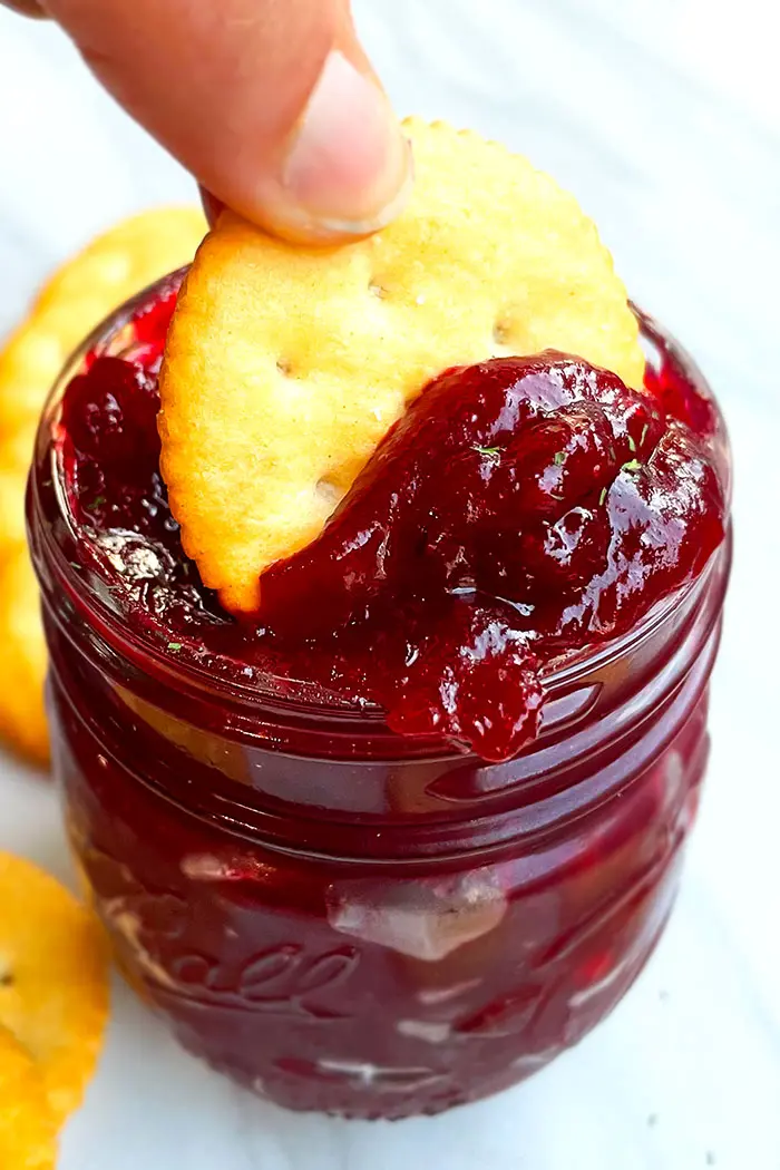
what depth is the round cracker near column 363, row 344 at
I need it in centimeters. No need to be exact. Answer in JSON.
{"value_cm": 20}
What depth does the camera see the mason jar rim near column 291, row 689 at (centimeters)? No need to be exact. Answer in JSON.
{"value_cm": 19}
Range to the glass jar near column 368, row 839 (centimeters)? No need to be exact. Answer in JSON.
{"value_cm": 20}
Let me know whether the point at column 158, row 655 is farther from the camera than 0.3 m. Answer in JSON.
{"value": false}
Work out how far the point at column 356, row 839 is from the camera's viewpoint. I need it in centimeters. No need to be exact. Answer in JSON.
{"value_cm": 20}
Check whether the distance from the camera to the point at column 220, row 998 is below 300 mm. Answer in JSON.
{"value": true}
